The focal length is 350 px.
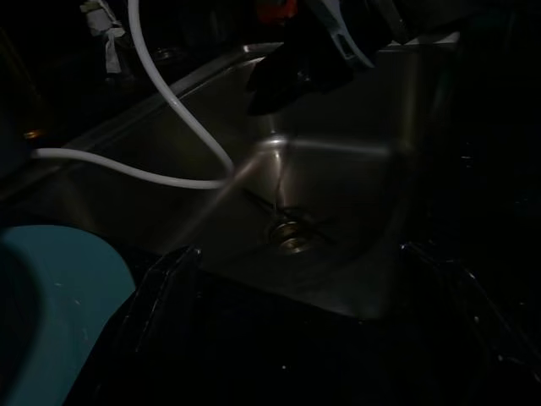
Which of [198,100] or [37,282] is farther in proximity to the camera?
[198,100]

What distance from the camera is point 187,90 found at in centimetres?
51.4

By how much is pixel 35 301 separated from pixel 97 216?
27.3 cm

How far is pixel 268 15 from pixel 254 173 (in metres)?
0.307

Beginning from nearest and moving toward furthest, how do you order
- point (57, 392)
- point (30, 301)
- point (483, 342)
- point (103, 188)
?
point (483, 342)
point (57, 392)
point (30, 301)
point (103, 188)

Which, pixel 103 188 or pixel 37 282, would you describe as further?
pixel 103 188

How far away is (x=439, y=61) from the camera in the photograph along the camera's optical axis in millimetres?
504

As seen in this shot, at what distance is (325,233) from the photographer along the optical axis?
0.491m

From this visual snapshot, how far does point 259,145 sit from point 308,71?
409mm

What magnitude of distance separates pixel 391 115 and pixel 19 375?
57.0 cm

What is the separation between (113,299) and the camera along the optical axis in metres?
0.155

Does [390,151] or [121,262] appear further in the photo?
[390,151]

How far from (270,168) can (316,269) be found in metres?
0.235

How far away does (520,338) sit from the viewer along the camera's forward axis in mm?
65

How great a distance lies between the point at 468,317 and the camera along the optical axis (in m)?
0.071

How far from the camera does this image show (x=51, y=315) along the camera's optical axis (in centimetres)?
15.1

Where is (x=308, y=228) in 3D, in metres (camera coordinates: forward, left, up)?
(0.504, -0.052, -0.042)

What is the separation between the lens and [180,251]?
0.100 meters

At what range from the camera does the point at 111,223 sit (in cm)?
42.8

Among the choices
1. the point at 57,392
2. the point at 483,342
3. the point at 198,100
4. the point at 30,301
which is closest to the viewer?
the point at 483,342

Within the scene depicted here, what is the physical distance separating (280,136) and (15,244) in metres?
0.513

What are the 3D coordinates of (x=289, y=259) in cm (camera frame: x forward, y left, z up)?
(46.3, -2.3, -8.0)

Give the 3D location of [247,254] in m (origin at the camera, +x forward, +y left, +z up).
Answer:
(0.476, 0.035, -0.075)
